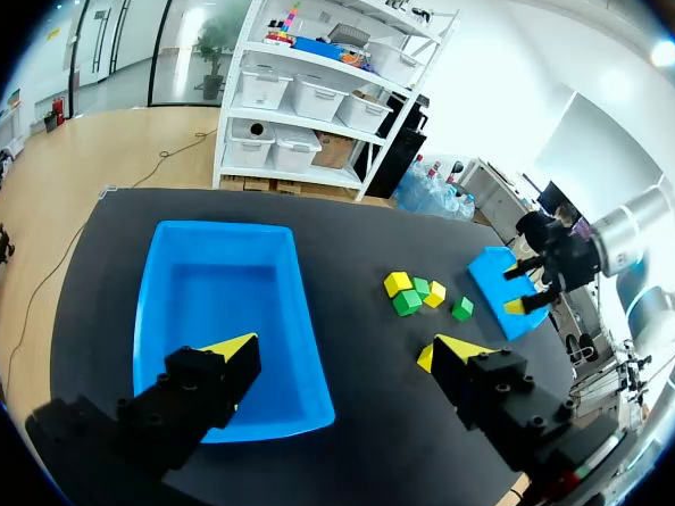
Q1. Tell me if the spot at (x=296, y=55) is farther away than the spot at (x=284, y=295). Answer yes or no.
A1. Yes.

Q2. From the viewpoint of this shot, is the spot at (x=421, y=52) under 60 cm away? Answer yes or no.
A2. No.

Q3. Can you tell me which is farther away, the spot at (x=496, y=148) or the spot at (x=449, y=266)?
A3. The spot at (x=496, y=148).

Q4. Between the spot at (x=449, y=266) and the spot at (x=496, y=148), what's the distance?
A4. 271.8 cm.

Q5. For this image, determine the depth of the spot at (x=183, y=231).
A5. 24.0 cm.

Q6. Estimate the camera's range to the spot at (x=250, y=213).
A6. 38.6 cm.

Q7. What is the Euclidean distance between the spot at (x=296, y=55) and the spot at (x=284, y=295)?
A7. 129.3 cm.

